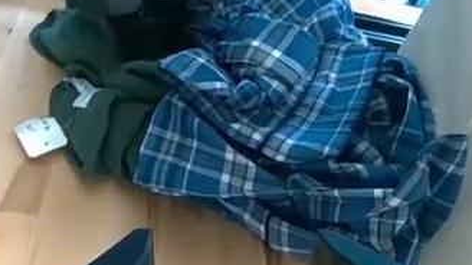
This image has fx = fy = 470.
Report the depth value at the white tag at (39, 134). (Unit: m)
about 0.424 m

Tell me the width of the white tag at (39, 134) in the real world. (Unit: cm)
about 3.8 cm

